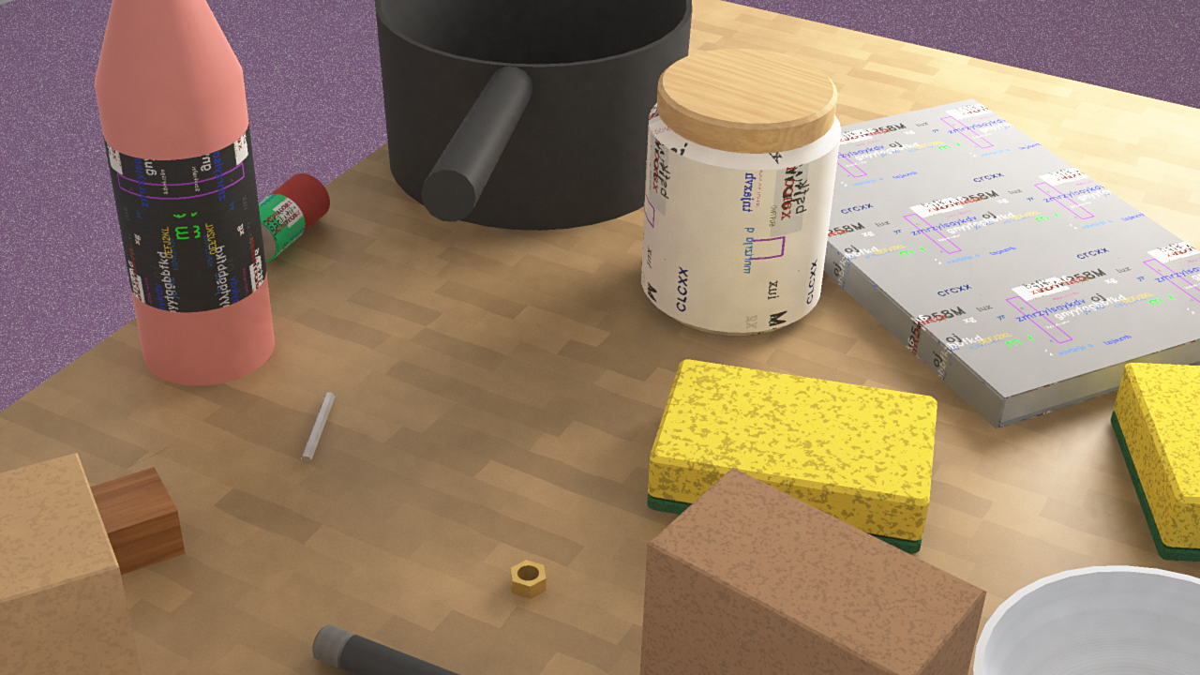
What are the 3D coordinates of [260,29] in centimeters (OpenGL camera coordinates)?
(-66.5, 60.2, -301.0)

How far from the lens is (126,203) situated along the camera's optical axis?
648mm

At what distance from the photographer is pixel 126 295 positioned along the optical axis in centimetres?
223.3

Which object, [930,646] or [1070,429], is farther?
[1070,429]

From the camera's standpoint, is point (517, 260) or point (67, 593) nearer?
point (67, 593)

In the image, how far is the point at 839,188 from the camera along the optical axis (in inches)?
32.37

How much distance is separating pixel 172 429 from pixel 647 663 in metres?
0.264

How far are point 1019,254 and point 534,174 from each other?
0.248 meters

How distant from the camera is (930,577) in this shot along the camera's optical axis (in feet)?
1.551

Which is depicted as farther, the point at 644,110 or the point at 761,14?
the point at 761,14

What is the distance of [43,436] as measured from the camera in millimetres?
662

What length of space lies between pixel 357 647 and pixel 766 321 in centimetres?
27.1

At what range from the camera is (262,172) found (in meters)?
2.544

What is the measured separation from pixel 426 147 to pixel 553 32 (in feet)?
0.512

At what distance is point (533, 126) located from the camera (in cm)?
77.6

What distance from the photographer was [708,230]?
2.298 ft

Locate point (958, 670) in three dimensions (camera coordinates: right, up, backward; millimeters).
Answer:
(111, -104, -478)

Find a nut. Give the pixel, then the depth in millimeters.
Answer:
(528, 572), 596 millimeters

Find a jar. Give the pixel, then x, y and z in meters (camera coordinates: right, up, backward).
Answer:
[739, 190], at (0.062, 0.065, -0.685)
